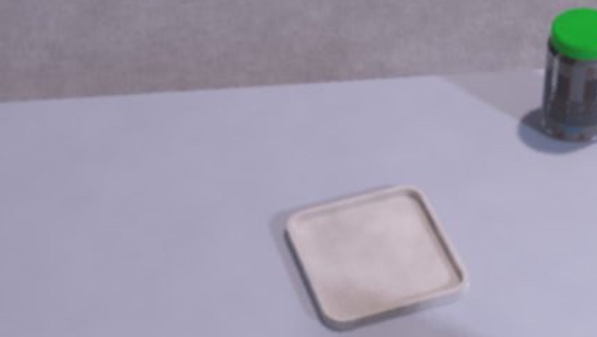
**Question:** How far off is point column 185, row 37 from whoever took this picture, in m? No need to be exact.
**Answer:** 2.7m

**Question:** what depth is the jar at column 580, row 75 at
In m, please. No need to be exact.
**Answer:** 1.3m

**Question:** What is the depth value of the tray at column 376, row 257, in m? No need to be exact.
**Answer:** 1.2m

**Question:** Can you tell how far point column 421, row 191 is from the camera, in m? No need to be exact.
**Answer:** 1.3m

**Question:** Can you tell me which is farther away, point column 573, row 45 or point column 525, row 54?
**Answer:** point column 525, row 54

